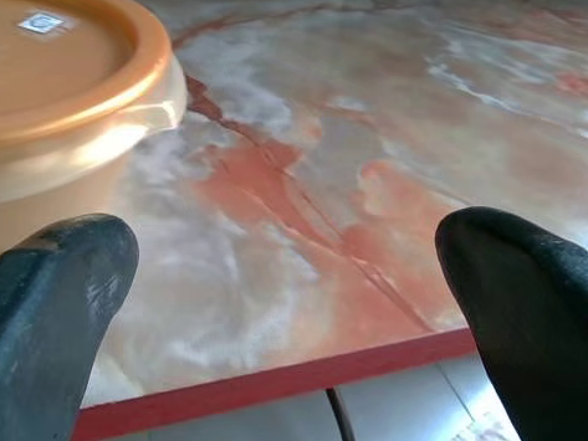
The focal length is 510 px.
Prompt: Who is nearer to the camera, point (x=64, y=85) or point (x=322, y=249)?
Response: point (x=64, y=85)

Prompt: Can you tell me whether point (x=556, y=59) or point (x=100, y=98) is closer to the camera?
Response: point (x=100, y=98)

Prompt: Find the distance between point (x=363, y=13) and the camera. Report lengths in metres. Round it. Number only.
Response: 0.42

